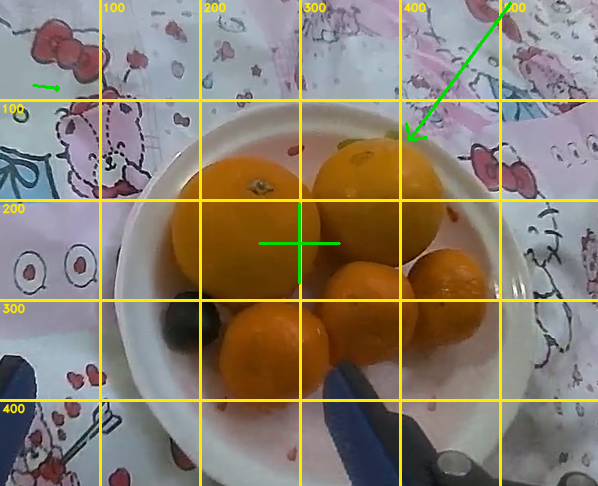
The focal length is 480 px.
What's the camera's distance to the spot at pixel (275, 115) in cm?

23.7 centimeters

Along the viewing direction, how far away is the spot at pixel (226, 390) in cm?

19.0 centimeters

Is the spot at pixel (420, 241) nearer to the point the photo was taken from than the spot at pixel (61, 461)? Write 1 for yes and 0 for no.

0

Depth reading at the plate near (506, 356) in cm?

21.5 centimeters

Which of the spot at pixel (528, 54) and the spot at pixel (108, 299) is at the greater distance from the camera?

the spot at pixel (528, 54)

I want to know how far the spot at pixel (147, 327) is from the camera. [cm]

18.1 centimeters

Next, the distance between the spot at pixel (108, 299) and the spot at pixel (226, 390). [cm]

6.2 centimeters

